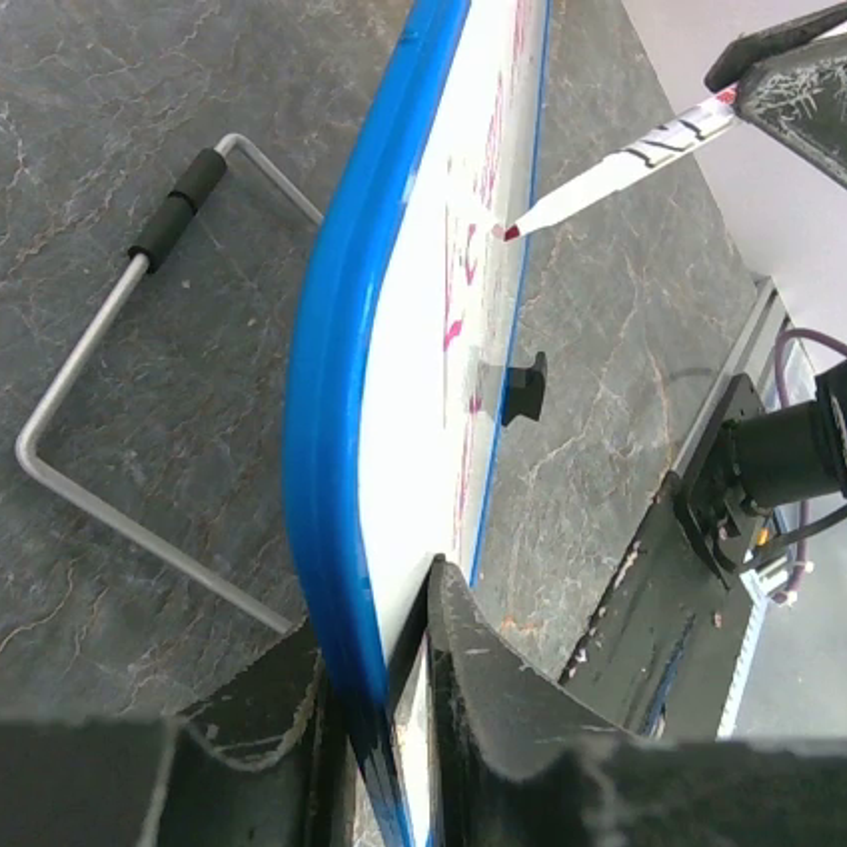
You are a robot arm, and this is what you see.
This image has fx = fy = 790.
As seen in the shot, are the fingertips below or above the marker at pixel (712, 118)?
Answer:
Below
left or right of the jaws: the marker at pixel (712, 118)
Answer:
Right
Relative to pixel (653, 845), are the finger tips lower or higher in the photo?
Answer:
Higher
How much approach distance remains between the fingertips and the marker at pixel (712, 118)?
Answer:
Approx. 12.5 centimeters
